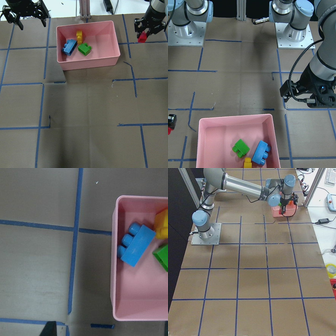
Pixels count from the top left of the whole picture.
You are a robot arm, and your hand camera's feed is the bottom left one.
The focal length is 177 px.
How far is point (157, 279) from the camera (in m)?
0.445
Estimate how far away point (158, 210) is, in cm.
40.2
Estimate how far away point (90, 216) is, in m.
0.420
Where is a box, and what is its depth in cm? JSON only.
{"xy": [114, 263], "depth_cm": 33.9}
